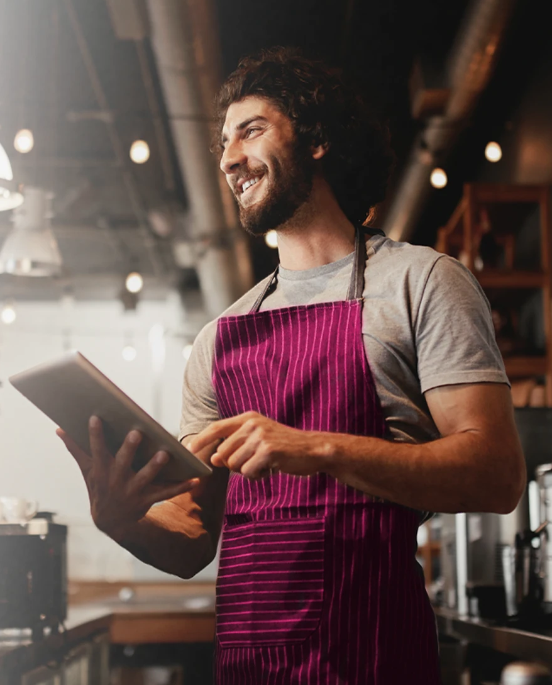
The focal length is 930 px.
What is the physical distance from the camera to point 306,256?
5.04ft

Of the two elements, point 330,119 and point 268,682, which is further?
point 330,119

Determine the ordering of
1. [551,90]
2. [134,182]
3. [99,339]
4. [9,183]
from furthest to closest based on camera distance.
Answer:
[99,339]
[134,182]
[551,90]
[9,183]

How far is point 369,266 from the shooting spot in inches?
56.4

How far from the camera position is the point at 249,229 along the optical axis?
155 centimetres

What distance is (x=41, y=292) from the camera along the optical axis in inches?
383

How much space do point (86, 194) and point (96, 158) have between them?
2.41ft

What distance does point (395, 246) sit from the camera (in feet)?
4.68

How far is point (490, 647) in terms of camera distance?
2.47m

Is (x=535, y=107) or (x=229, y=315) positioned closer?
(x=229, y=315)

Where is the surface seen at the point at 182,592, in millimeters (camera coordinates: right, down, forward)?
(-820, 2184, 8079)

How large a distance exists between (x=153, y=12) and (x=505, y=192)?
1881 mm

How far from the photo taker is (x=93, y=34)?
543 centimetres

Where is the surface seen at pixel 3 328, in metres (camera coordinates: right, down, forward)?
(-2.78, -0.15, 9.45)

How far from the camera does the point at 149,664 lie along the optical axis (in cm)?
511

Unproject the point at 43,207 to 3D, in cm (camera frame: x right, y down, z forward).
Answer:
(-119, -69, 475)

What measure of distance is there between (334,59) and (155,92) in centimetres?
129

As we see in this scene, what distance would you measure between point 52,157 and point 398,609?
577cm

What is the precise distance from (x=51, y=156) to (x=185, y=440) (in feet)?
18.4

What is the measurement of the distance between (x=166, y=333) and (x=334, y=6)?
5.55 metres

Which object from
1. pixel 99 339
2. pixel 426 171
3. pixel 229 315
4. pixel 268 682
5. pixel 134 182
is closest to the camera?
pixel 268 682

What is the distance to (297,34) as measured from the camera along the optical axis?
5286 mm
